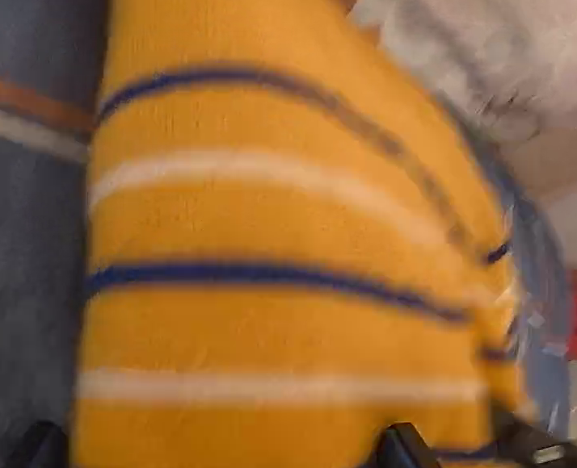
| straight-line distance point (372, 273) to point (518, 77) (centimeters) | 31 |
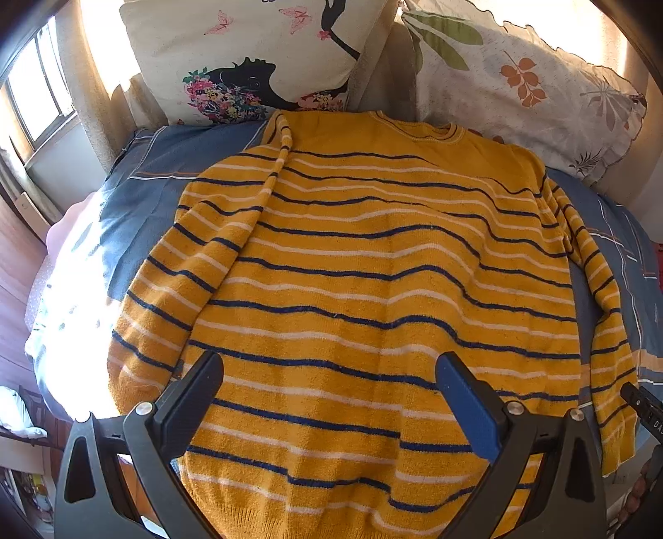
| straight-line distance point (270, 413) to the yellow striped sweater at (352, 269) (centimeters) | 13 |
